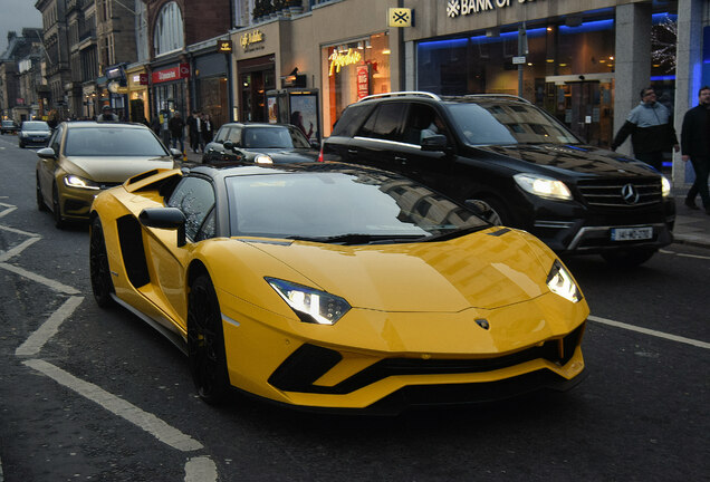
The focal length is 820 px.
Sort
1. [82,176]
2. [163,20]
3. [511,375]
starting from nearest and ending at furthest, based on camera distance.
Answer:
[511,375], [82,176], [163,20]

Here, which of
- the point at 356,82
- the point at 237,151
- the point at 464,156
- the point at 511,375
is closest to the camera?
the point at 511,375

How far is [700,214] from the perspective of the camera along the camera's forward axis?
502 inches

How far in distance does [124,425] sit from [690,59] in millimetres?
14890

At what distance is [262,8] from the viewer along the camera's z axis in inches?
1457

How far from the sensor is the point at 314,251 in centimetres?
423

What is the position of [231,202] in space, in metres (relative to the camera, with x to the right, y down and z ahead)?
(-0.72, -0.23, 4.80)

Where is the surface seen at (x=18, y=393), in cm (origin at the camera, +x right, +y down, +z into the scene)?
(-191, 86, 465)

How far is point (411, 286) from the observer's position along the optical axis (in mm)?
3928

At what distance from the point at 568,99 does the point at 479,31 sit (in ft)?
12.8

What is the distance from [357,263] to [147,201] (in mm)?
2631

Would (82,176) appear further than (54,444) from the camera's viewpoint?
Yes

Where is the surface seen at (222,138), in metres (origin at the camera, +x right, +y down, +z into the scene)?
(-3.13, -2.41, 19.39)

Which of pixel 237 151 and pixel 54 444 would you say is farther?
pixel 237 151

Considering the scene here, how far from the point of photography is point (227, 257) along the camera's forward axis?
13.9 feet

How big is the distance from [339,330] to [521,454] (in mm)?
977

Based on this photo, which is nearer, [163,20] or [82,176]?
[82,176]

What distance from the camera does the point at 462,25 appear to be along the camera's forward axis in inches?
910

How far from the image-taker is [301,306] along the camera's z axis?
12.4ft

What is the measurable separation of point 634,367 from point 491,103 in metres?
5.32

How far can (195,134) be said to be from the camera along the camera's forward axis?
33719 mm

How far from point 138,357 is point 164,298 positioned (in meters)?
0.43

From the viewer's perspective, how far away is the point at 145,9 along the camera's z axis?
60.0 m
